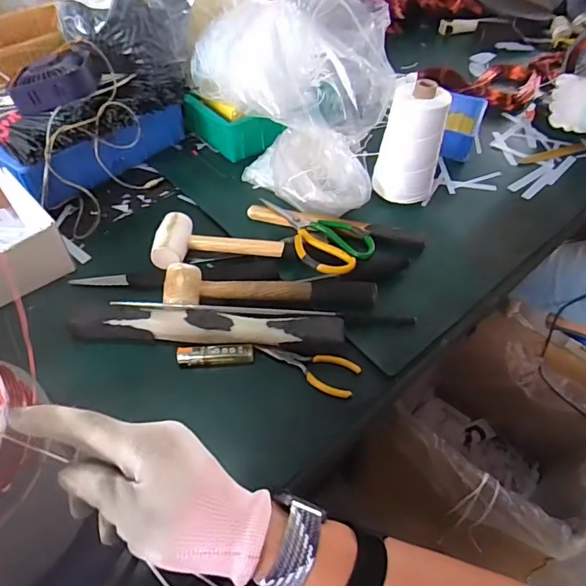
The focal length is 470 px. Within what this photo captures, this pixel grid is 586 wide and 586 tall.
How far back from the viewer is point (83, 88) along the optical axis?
2.215ft

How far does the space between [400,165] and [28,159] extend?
20.83 inches

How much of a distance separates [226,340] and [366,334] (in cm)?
16.9

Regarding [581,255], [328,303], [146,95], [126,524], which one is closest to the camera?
[126,524]

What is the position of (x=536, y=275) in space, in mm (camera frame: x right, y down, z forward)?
(535, -38, 1037)

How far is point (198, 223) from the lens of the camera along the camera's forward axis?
0.706 m

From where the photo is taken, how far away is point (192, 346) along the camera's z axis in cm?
54.5

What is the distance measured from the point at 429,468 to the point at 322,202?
488mm

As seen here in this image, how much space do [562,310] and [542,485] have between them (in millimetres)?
424

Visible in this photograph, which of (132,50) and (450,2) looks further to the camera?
(450,2)

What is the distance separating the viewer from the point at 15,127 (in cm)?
68.9

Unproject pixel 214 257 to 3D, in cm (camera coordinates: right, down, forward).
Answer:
(-10.8, -4.9, 65.1)

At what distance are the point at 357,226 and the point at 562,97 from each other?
48.7 centimetres

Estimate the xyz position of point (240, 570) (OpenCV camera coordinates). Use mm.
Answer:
(-31, 162, 276)

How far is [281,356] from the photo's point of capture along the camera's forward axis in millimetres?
542

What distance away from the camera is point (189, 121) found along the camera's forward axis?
0.873m

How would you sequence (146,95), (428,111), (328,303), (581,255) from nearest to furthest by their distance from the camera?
1. (328,303)
2. (428,111)
3. (146,95)
4. (581,255)

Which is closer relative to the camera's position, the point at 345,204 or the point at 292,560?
the point at 292,560

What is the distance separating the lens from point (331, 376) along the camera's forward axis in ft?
1.760

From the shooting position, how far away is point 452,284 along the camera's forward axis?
618 mm

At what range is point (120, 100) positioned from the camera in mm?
672

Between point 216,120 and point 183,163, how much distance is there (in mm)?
92

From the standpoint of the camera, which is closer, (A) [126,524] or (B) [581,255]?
(A) [126,524]
